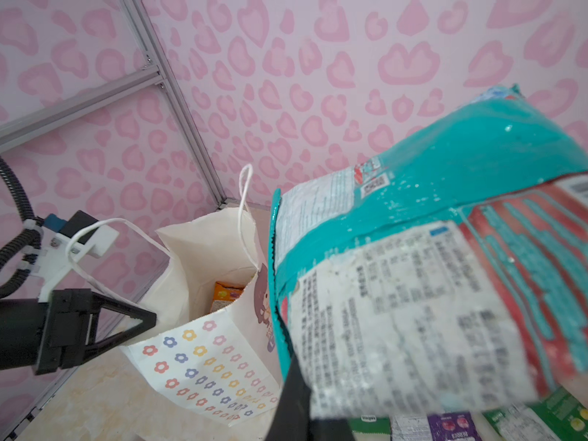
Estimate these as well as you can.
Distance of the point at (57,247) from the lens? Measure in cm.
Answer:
Close to 26.9 cm.
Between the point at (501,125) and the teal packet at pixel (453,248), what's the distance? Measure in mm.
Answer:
Just about 51 mm.
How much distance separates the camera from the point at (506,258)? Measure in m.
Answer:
Its depth is about 0.060 m.
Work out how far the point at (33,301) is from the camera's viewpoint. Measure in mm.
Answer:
Estimated at 245 mm.
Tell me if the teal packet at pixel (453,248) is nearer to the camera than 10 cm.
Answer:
yep
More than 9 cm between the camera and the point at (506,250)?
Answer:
nope
